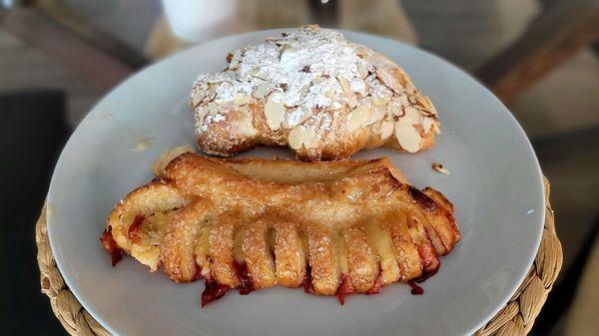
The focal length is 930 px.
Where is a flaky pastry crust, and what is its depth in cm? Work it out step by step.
Pixel: (283, 224)
Edges: (109, 218), (459, 233)
Apparent span = √((459 − 109)² + (233 − 218)²) = 350 px
Real span ≈ 17.6 cm
Distance = focal length × real span / apparent span = 930 × 17.6 / 350 = 46.8 cm
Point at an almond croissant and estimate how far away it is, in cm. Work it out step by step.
Pixel: (311, 100)
Edges: (192, 96), (431, 104)
Apparent span = √((431 − 192)² + (104 − 96)²) = 239 px
Real span ≈ 13.4 cm
Distance = focal length × real span / apparent span = 930 × 13.4 / 239 = 52.1 cm
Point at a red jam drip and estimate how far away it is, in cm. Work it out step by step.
Pixel: (111, 246)
Edges: (105, 229), (117, 263)
Apparent span = √((117 − 105)² + (263 − 229)²) = 36 px
Real span ≈ 1.8 cm
Distance = focal length × real span / apparent span = 930 × 1.8 / 36 = 46.5 cm
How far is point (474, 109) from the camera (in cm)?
54.7
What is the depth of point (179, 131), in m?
0.550
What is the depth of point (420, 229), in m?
0.459
